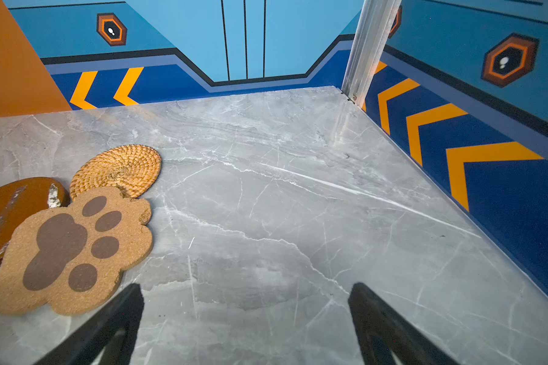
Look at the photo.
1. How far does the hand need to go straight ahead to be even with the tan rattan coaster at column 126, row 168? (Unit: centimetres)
About 18.5 cm, forward only.
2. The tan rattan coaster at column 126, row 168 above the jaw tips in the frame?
Yes.
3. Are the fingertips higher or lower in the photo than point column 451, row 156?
The fingertips are lower in the photo.
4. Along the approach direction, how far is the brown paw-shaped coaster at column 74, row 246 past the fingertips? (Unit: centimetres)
I'd say 8.3 cm.
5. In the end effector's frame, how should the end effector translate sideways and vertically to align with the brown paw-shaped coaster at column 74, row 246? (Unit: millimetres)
It's 161 mm to the left and 53 mm down.
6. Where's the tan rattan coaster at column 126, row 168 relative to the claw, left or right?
For the tan rattan coaster at column 126, row 168, it's left.
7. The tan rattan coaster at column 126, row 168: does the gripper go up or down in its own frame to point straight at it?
In the gripper's frame, pointing straight at the tan rattan coaster at column 126, row 168 requires the gripper to move down.
